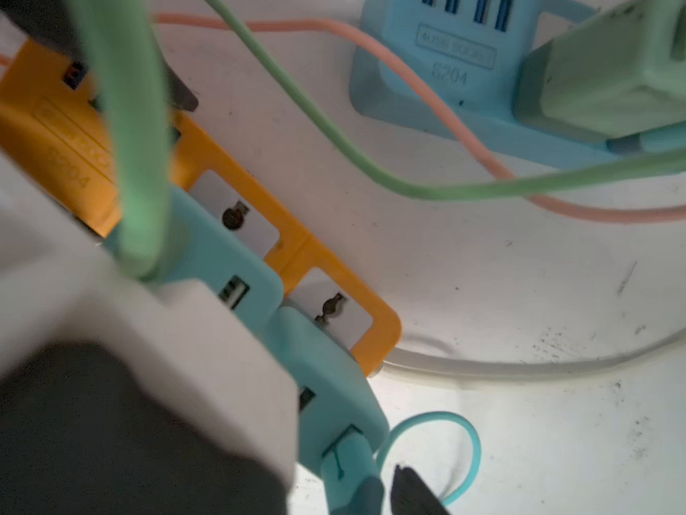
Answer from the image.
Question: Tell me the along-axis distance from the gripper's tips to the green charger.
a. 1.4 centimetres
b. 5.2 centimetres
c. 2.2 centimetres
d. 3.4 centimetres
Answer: b

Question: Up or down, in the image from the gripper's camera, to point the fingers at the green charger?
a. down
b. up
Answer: b

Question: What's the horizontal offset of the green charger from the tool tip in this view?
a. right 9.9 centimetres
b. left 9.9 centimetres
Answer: a

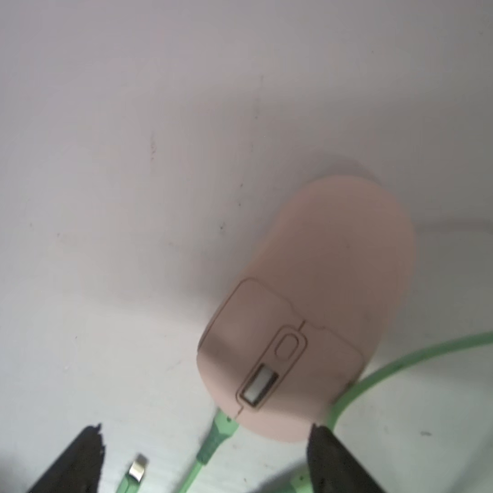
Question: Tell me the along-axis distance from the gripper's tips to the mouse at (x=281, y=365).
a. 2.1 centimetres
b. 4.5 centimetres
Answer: a

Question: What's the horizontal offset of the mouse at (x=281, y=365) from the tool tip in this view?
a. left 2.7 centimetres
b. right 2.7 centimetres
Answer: b

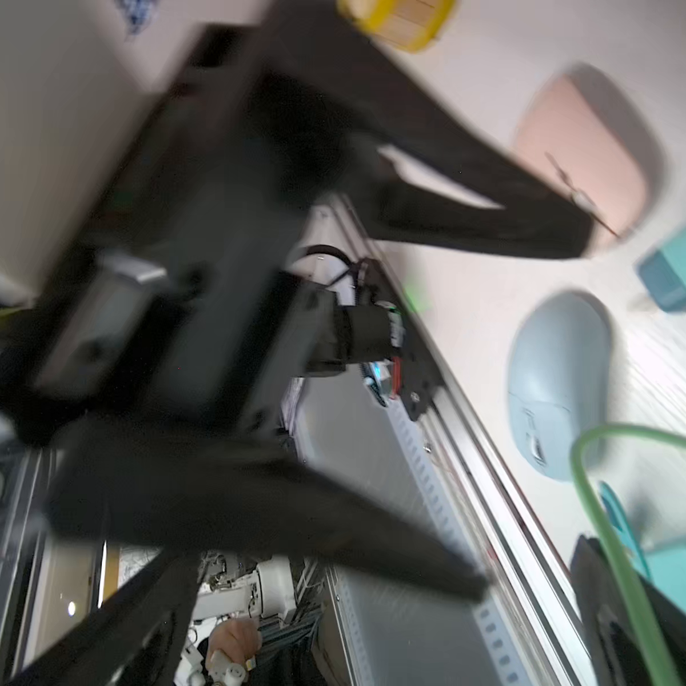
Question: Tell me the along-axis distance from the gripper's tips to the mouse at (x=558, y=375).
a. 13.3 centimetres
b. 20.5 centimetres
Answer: a

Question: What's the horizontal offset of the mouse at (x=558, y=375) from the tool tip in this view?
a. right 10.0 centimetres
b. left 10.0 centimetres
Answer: a

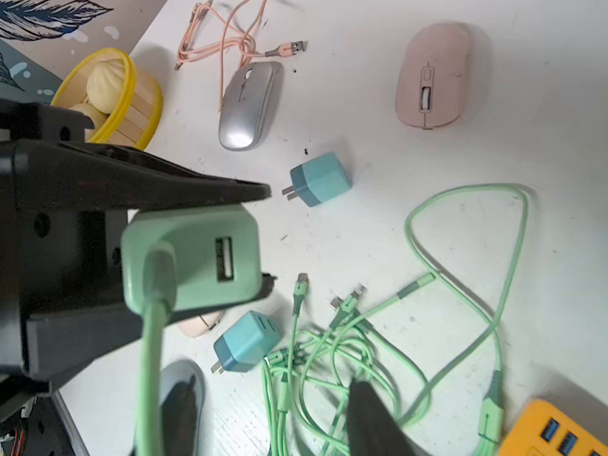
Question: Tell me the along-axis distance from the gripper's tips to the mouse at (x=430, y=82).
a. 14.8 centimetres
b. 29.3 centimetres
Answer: b

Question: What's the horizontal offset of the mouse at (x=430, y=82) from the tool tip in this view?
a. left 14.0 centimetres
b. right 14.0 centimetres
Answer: b

